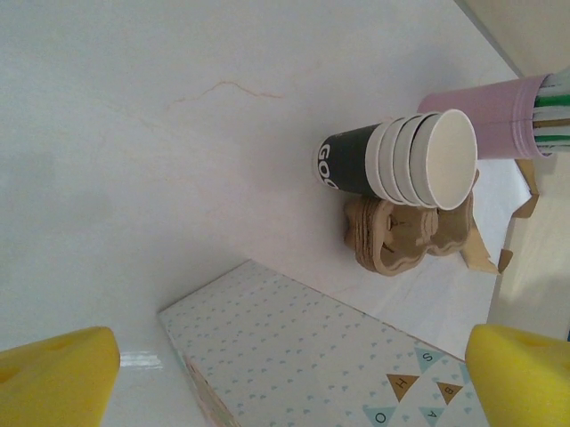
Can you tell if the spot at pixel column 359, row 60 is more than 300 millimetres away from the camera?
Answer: yes
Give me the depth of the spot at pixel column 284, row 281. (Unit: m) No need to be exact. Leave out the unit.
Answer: 0.32
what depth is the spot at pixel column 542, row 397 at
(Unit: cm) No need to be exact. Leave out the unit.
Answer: 7
